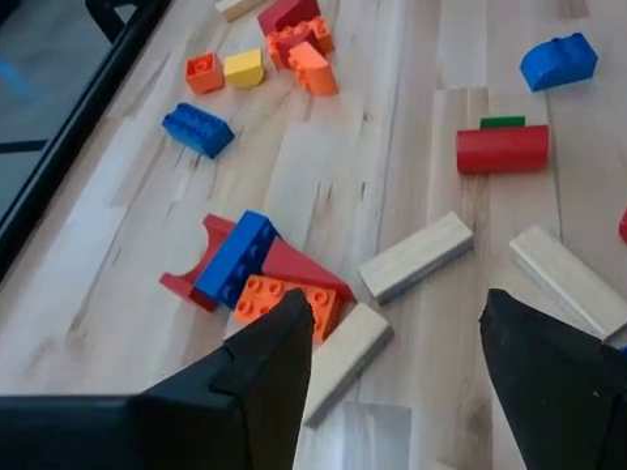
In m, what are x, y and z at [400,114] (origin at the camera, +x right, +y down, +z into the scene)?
(0.075, -0.104, 0.358)

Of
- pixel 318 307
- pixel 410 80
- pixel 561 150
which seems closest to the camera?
pixel 318 307

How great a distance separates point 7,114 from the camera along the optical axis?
247.1cm

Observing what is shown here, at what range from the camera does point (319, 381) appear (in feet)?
0.800

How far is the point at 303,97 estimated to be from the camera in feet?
1.335

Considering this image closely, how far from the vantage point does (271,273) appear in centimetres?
27.9

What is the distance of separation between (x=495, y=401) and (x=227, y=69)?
1.246ft

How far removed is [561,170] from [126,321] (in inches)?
13.25

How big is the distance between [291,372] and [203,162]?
0.344 meters

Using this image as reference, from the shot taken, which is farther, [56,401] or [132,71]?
[132,71]

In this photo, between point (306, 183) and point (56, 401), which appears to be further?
point (306, 183)

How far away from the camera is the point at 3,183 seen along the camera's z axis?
210.8cm

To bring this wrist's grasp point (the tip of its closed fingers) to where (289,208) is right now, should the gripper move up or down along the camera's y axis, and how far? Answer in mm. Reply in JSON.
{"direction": "up", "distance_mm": 41}

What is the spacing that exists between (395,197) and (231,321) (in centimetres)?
14.8

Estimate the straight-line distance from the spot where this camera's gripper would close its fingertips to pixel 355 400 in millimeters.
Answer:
159

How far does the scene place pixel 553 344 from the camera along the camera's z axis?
7.0 cm

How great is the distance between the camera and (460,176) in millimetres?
306

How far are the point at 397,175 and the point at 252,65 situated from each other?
0.653 feet

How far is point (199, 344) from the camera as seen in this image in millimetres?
300

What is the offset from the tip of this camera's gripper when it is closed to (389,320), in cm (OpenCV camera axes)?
(2.8, 3.4, 15.8)

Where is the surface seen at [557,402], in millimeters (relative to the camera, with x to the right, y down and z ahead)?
(41, 29, 68)

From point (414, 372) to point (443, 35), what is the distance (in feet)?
1.045

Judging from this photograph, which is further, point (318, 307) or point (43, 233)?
point (43, 233)

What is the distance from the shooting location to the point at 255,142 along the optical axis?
0.393 meters

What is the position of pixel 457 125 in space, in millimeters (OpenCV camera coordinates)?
(117, -88, 332)

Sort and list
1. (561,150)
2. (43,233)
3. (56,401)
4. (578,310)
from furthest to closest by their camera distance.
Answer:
(43,233) → (561,150) → (578,310) → (56,401)

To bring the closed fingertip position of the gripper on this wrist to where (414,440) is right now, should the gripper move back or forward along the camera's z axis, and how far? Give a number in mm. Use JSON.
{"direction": "forward", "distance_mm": 117}
